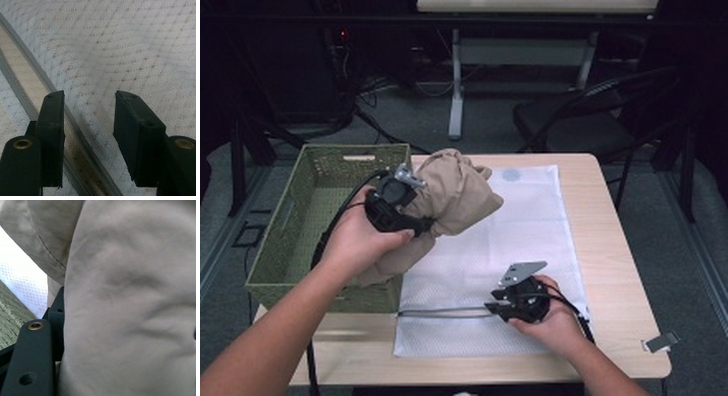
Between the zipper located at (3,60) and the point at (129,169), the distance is 4.2 inches.
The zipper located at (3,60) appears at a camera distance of 5.5 inches.
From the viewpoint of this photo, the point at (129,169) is 3.3 inches away.
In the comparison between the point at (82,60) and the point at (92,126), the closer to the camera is the point at (92,126).
